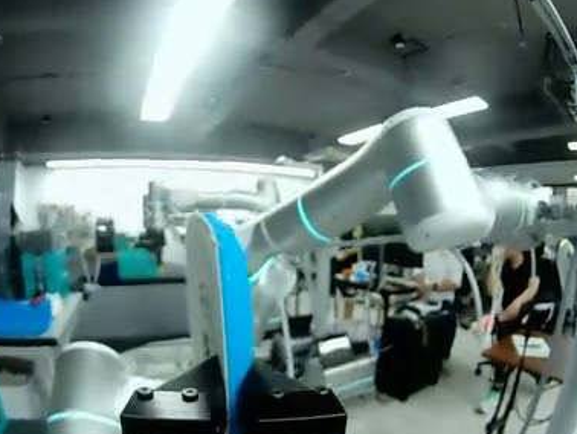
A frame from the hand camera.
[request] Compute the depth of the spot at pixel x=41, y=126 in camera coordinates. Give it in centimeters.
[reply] 353.6 centimeters
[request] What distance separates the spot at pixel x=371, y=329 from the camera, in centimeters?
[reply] 225.9 centimeters
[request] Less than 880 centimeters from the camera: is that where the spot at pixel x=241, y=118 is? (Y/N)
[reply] Y
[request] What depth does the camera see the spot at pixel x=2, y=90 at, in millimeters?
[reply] 2469 millimeters
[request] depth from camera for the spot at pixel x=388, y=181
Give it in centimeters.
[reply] 42.4 centimeters
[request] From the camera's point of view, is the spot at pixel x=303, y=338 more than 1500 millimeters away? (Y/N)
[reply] Y
